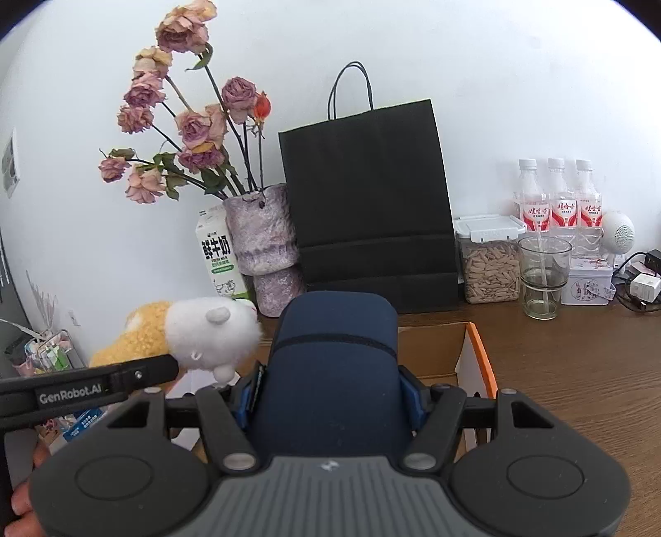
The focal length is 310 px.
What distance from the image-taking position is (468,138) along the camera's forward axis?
1.465 feet

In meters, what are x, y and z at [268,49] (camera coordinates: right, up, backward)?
(-0.125, 0.498, -0.457)

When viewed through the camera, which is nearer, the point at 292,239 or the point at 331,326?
the point at 331,326

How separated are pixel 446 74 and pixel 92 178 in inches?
40.89

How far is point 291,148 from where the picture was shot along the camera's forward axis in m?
0.453

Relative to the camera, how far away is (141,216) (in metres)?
0.733

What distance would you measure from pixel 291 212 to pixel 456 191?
29.5 cm

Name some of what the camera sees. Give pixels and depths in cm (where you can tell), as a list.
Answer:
- plush toy [198, 335]: 19.0 cm
- seed jar [492, 264]: 43.0 cm
- glass [543, 281]
- dark blue pouch [335, 359]: 10.9 cm
- brown table [578, 372]: 26.6 cm

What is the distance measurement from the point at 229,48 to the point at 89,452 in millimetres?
729

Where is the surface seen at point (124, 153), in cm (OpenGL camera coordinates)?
(-40.7, 28.7, -45.6)

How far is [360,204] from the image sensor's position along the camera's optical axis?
0.456 m

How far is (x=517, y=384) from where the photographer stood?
0.947 feet

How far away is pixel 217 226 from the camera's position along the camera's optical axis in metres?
0.566

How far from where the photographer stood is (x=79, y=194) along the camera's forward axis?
0.774 metres

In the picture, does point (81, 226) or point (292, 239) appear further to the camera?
point (81, 226)

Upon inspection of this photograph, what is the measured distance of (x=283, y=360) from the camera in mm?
112

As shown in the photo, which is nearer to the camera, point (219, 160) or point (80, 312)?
point (219, 160)

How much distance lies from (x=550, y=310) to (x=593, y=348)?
0.317ft
